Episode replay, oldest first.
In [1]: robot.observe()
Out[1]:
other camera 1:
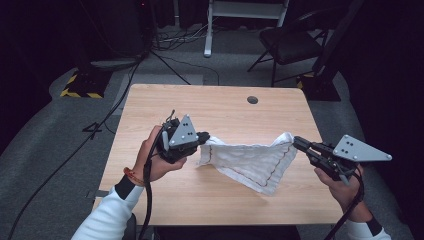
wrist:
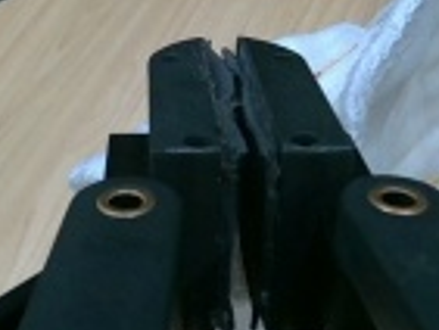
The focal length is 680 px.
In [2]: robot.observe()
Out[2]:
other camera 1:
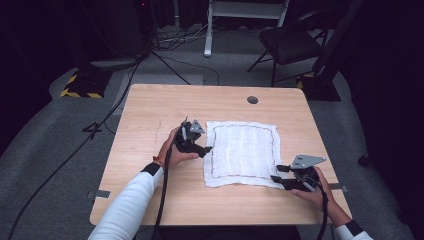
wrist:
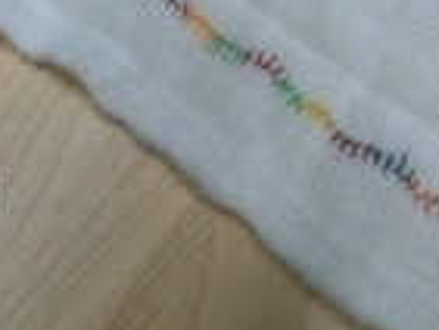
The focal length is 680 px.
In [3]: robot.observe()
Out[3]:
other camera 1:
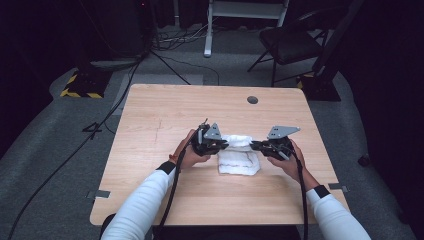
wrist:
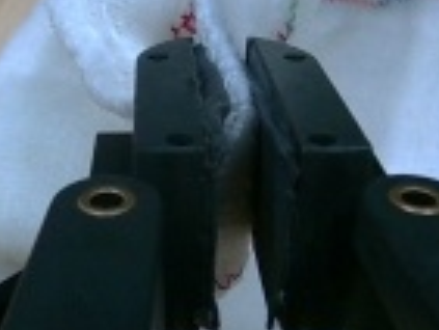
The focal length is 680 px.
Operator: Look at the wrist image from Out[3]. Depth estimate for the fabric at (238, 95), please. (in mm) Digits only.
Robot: 99
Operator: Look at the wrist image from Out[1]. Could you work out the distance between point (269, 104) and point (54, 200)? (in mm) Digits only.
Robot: 323
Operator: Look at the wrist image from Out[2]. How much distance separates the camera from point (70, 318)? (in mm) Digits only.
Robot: 136
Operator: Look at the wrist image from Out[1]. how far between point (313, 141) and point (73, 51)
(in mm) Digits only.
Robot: 404
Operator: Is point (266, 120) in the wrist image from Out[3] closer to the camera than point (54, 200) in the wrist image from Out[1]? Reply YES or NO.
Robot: YES
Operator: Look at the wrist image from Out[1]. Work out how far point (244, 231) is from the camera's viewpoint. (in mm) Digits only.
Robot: 98
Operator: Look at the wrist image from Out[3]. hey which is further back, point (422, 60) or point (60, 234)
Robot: point (422, 60)
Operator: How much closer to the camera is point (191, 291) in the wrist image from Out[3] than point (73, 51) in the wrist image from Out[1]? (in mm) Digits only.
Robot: 381
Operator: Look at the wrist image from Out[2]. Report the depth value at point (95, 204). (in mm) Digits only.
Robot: 145
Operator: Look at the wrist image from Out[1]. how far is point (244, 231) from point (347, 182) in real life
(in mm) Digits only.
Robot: 19
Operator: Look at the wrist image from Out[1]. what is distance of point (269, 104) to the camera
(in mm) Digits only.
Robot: 93
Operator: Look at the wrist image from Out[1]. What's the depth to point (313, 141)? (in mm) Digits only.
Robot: 87
